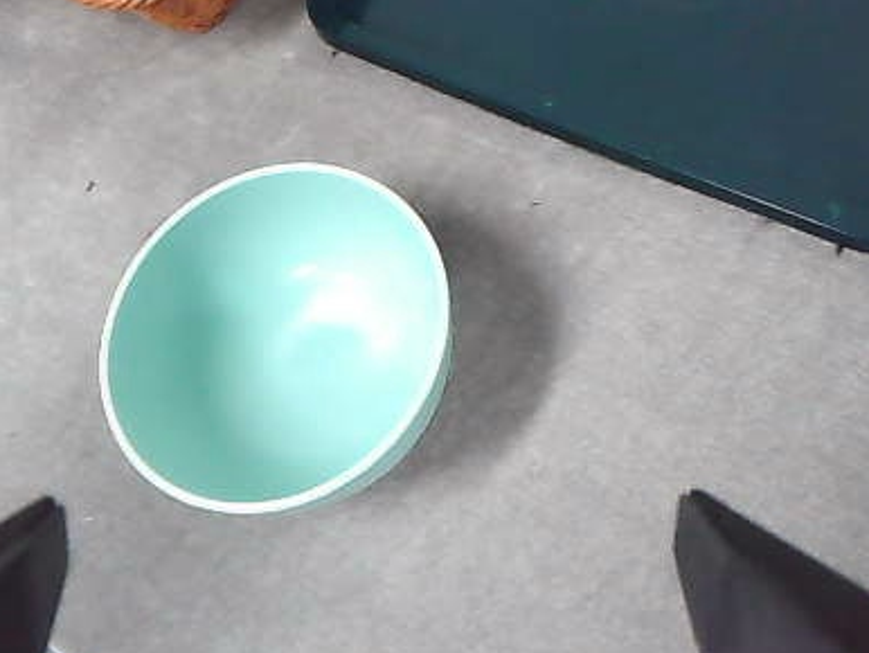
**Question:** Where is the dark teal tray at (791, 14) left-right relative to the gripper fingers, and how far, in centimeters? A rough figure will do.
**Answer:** 15 right

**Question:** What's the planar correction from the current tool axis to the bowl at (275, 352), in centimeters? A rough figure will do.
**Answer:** 4 left; 9 down

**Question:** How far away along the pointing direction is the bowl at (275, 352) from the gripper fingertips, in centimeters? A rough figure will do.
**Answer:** 24

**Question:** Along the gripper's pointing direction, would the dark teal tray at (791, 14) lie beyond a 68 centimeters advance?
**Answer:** no

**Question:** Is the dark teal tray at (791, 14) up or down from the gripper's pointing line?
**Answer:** up

